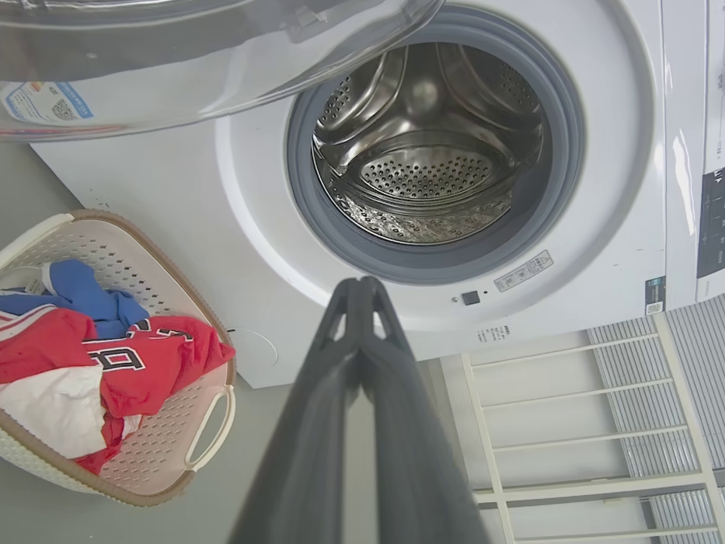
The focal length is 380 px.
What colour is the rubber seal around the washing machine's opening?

Grey

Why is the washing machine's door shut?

It isn't shut; the door is open.

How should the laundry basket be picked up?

Grip it by its handles and keep it level so the clothes don't fall out.

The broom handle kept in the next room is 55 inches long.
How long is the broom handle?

55 inches

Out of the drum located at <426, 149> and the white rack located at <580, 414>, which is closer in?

Depth-wise, of the drum located at <426, 149> and the white rack located at <580, 414>, the nearer is the drum.

